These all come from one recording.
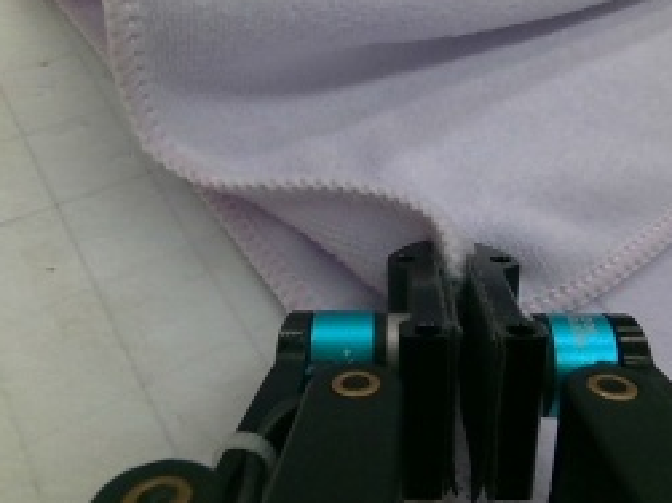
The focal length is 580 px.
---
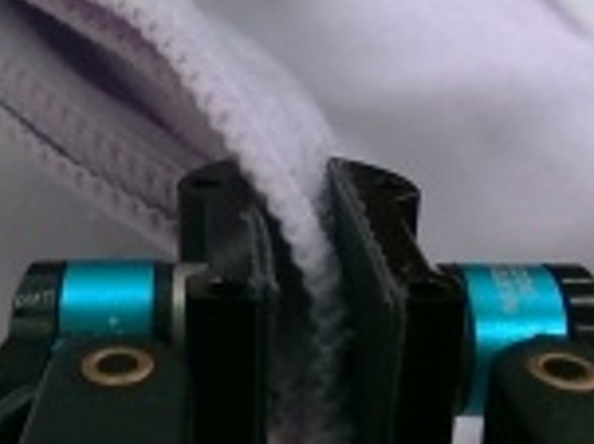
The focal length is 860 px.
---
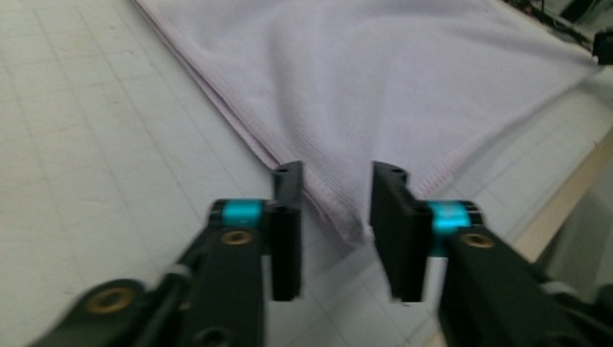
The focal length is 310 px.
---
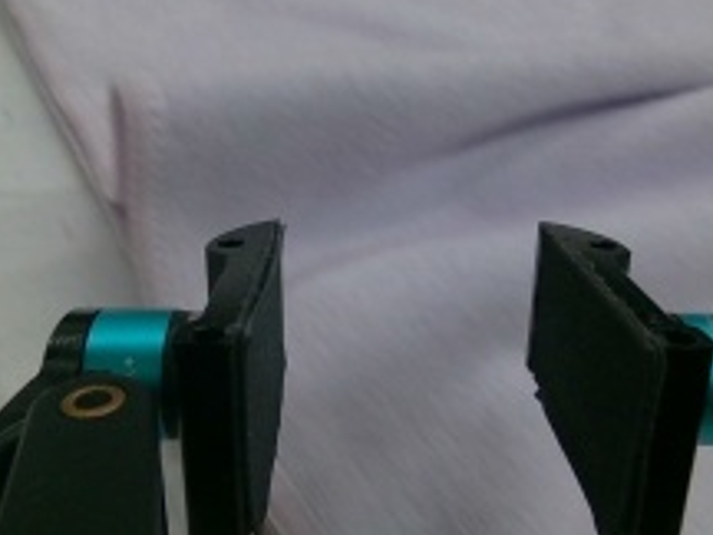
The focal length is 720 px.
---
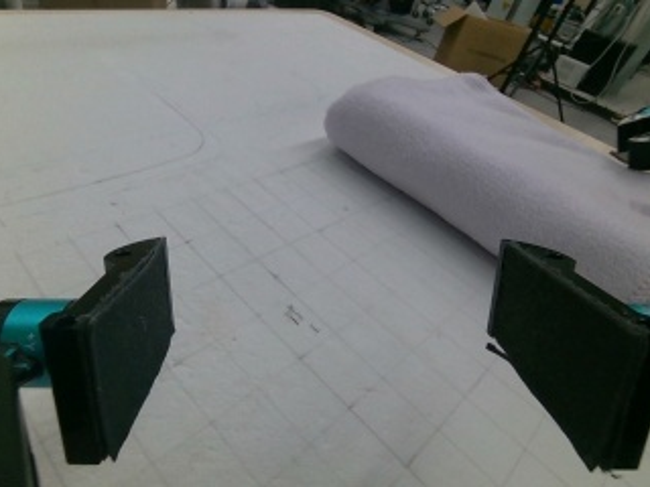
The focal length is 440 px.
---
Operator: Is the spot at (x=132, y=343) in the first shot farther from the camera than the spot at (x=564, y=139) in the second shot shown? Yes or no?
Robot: No.
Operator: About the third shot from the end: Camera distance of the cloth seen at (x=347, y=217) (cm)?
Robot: 11.4 cm.
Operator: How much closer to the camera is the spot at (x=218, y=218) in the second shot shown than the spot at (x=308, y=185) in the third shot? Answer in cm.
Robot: 3.5 cm.
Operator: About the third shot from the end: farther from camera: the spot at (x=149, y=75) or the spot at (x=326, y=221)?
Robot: The spot at (x=149, y=75).
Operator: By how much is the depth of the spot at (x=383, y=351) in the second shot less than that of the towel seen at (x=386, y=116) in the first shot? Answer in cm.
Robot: 6.5 cm.
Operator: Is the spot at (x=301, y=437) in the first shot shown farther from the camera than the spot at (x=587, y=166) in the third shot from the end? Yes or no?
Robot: No.
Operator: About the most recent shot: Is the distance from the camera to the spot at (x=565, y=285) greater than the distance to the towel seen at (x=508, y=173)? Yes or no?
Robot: No.
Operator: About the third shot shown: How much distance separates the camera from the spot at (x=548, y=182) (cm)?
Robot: 19.1 cm.
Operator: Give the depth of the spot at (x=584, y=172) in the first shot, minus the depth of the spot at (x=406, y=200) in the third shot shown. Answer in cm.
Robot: 5.5 cm.
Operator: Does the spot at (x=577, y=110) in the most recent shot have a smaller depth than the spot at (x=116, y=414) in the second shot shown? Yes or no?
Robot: No.
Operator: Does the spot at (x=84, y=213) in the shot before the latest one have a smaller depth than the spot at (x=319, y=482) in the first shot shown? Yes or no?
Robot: No.
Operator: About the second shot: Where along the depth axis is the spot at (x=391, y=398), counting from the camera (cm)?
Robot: 8.1 cm.
